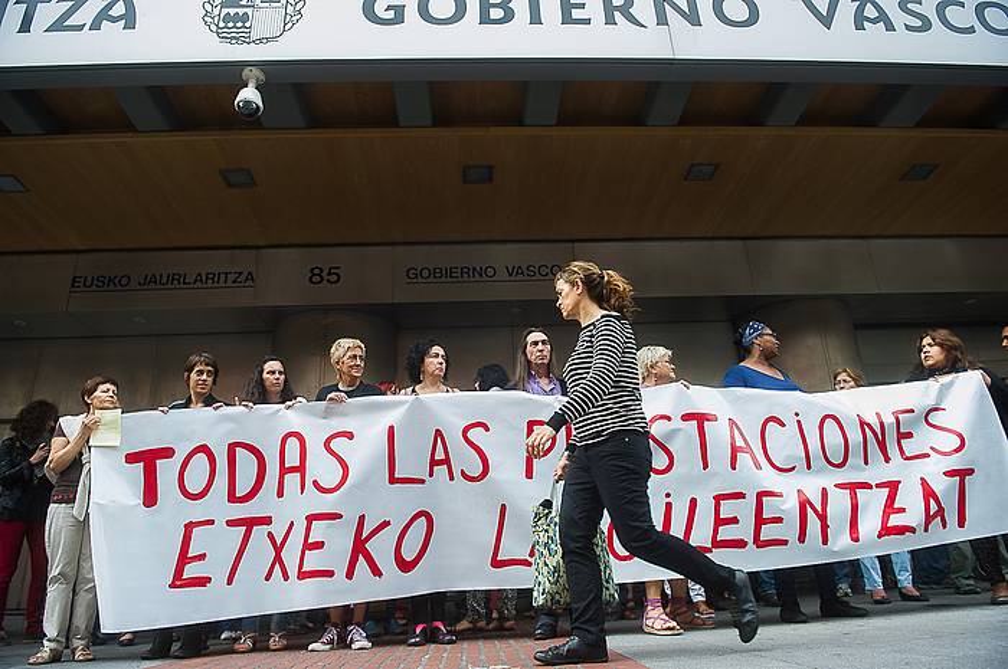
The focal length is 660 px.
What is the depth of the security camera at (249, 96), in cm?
486.7
